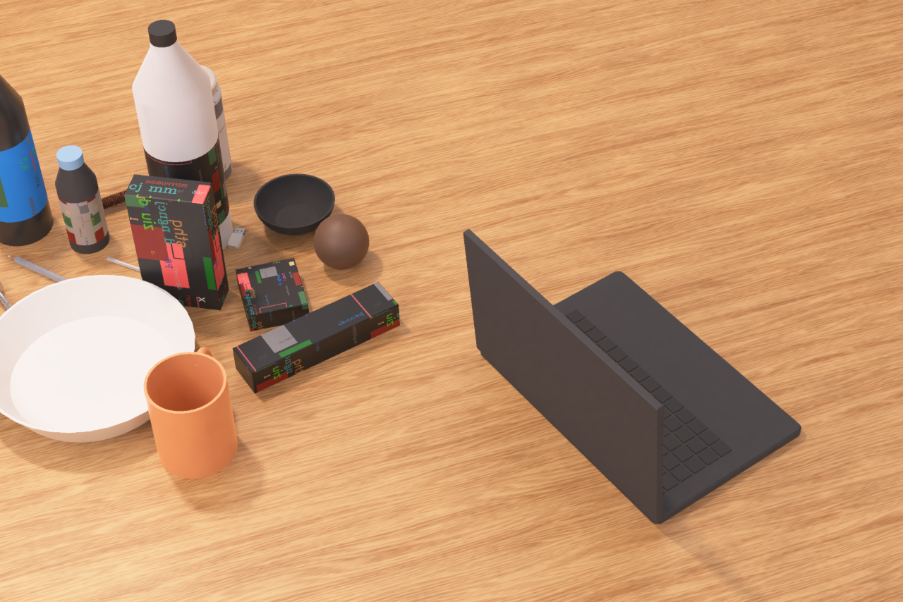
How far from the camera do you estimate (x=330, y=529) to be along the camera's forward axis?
170.6cm

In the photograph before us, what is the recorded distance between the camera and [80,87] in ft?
7.340

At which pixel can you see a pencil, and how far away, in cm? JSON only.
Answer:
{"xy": [37, 268], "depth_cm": 197.5}

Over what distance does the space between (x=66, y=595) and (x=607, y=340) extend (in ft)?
2.151

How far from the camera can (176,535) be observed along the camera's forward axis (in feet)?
5.587

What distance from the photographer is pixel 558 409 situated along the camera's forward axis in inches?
69.25

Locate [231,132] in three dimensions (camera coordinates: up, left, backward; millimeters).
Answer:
(223, 290, -2164)

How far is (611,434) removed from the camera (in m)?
1.674

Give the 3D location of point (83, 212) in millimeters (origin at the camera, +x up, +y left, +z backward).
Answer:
(105, 438, -1957)

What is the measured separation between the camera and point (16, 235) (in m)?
2.003

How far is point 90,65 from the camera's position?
2.270 metres

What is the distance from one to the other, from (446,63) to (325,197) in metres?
0.332

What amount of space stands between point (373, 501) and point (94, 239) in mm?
522

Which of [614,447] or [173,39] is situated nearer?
[614,447]

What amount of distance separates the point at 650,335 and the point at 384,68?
613mm

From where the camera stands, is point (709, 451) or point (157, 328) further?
point (157, 328)

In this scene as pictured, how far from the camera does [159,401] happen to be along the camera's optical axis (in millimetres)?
1759

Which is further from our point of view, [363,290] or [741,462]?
[363,290]

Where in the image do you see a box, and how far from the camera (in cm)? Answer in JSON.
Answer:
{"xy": [271, 294], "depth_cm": 191.2}
